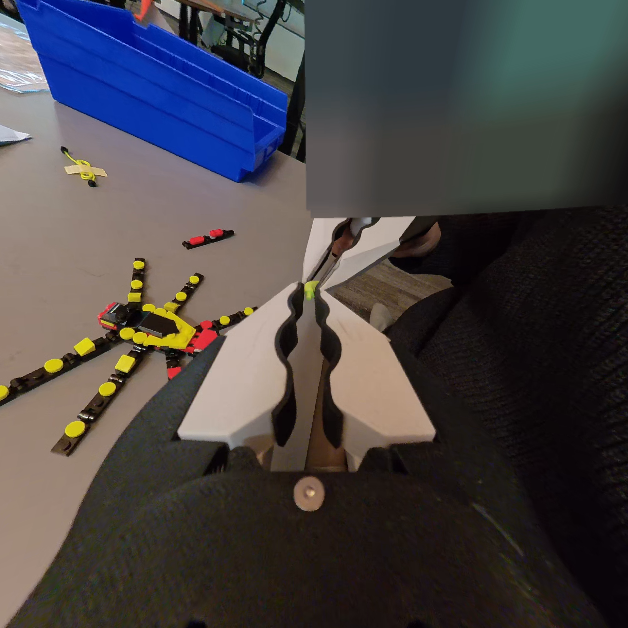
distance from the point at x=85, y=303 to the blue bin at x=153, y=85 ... 308mm
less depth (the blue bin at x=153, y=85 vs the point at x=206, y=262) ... the point at x=206, y=262
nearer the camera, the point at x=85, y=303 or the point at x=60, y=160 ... the point at x=85, y=303
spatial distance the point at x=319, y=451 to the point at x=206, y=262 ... 206mm
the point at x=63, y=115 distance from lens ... 348mm
